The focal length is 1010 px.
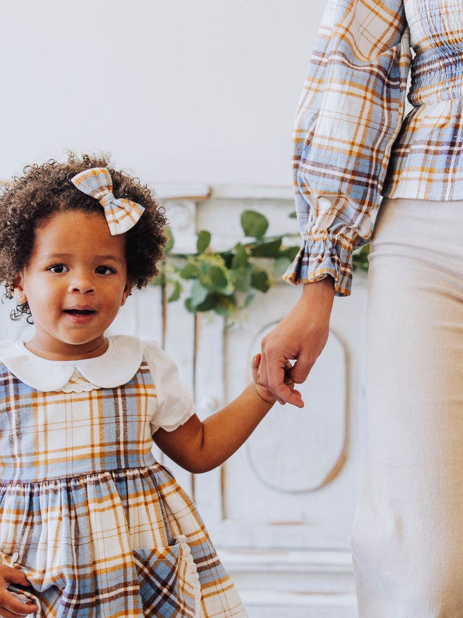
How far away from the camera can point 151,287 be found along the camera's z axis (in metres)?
2.17

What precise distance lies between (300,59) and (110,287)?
4.87ft

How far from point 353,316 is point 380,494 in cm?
105

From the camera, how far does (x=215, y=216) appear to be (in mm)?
2209

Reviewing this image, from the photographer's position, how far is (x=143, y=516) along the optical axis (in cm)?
126

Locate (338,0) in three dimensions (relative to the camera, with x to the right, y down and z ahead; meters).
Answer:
(0.13, -0.39, 1.24)

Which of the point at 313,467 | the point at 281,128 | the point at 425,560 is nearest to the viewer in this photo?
the point at 425,560

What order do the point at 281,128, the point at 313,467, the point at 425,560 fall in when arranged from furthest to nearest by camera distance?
the point at 281,128, the point at 313,467, the point at 425,560

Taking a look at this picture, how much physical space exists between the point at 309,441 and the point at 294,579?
1.02 ft

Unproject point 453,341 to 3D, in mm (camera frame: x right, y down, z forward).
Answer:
(252, 37, 1133)

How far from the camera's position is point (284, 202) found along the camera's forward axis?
217 cm

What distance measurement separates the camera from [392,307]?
46.8 inches

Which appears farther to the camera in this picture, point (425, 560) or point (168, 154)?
point (168, 154)

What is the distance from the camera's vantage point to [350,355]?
2172mm

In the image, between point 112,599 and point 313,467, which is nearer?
point 112,599

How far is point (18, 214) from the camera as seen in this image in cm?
130

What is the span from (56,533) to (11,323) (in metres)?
1.04

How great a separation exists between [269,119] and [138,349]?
140 cm

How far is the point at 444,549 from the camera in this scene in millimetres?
1094

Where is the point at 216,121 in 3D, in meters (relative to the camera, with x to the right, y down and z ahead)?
(-0.04, -0.49, 2.60)

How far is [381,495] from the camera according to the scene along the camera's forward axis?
115 cm

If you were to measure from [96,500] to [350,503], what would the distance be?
42.2 inches

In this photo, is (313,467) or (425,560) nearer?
(425,560)
